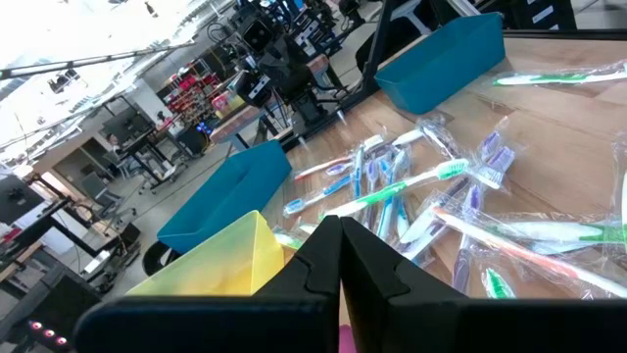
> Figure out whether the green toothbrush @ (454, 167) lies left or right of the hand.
Right, as far as I can tell.
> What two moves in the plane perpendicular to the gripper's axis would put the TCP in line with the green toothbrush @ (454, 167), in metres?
Shift 0.137 metres right and 0.048 metres down.
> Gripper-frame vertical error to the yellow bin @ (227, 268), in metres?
You'd move 0.234 metres down.
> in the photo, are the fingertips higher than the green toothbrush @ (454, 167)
No.
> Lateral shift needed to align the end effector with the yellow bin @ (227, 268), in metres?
I'd say 0.144 metres left.
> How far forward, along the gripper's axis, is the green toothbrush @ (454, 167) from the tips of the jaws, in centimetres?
Approximately 22.6 centimetres.
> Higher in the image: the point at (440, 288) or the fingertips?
In the image, the fingertips appear higher than the point at (440, 288).
